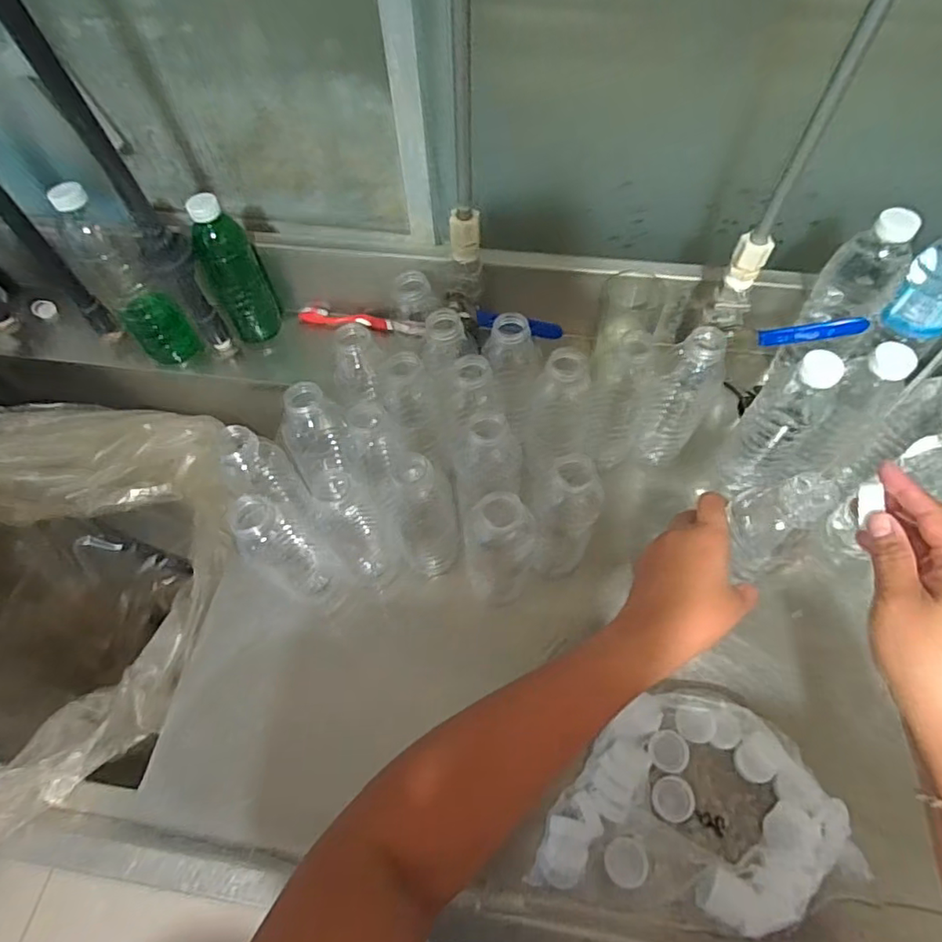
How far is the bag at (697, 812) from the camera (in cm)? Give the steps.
Edges: (557, 801), (870, 877)
True size ≈ 25.2 cm
Apparent size = sqrt((870 - 557)^2 + (877 - 801)^2) = 322 px
Focal length ≈ 570 px
Distance = focal length * true size / apparent size = 570 * 25.2 / 322 = 44.6 cm
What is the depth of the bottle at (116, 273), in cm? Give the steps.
Edges: (48, 189), (187, 365)
True size ≈ 25.4 cm
Apparent size = sqrt((187 - 48)^2 + (365 - 189)^2) = 224 px
Distance = focal length * true size / apparent size = 570 * 25.4 / 224 = 64.6 cm
